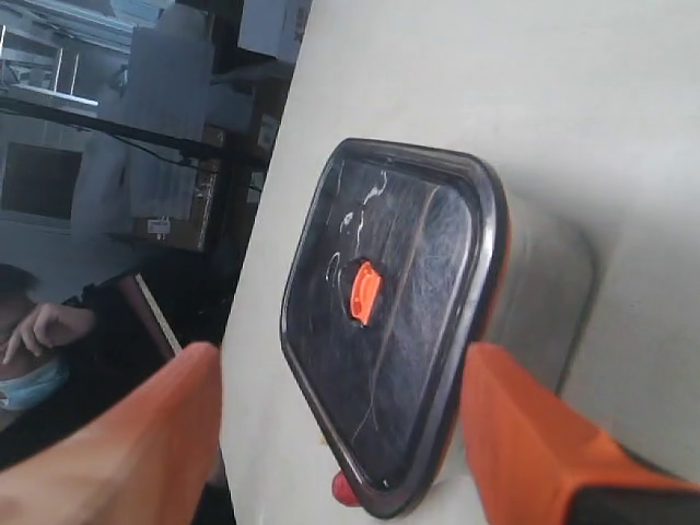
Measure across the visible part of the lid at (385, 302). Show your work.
Physical size: about 15.1 cm
Edges: (337, 462), (432, 149)
Size in pixels = sqrt((432 - 337)^2 + (462 - 149)^2) = 327 px
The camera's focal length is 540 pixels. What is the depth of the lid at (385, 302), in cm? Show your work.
Depth = focal length * physical size / size in pixels = 540 * 15.1 / 327 = 24.9 cm
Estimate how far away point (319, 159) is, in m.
0.629
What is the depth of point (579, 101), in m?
0.266
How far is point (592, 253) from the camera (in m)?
0.238
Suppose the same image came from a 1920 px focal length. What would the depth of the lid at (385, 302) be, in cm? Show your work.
Depth = focal length * physical size / size in pixels = 1920 * 15.1 / 327 = 88.7 cm
